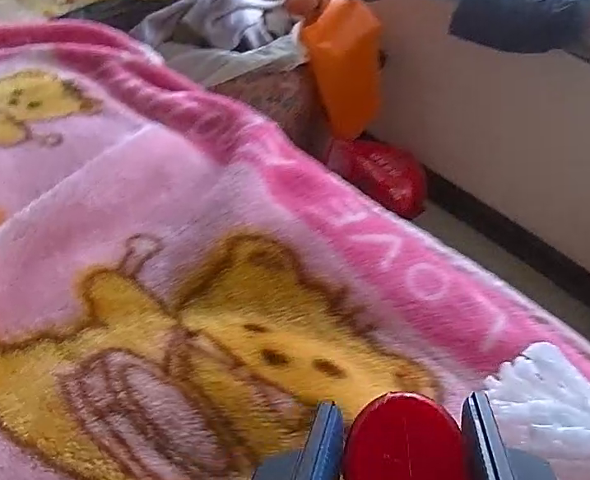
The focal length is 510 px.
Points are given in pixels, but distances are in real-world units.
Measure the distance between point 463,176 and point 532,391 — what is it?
150.7cm

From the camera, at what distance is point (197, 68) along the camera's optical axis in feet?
4.194

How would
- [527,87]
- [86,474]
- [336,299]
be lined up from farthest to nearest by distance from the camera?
1. [527,87]
2. [336,299]
3. [86,474]

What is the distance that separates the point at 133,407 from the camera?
19.8cm

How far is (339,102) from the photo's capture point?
1.460 metres

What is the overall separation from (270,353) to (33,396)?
11.7 centimetres

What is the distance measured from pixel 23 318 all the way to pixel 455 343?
241mm

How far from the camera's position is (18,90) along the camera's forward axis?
0.440 m

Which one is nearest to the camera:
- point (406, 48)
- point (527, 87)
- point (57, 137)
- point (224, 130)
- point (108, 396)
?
point (108, 396)

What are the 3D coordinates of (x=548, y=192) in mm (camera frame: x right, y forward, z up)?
(746, 1376, 158)

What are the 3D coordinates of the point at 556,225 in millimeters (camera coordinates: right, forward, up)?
(781, 1384, 59)

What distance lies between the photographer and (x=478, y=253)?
145.1cm

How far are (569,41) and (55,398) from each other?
144.5cm

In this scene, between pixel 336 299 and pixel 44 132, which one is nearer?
pixel 336 299

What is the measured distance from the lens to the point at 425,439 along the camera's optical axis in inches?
3.82

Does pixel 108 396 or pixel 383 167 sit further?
pixel 383 167

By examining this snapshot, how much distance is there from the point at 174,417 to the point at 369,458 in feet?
0.413

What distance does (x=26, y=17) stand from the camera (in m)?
0.756

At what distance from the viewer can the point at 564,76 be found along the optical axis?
123.9cm

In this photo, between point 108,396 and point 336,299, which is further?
point 336,299

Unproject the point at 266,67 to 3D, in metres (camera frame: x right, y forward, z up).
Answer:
(-0.089, 1.297, 0.455)

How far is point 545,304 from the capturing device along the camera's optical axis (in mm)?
1310

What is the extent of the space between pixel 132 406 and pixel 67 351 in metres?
0.043
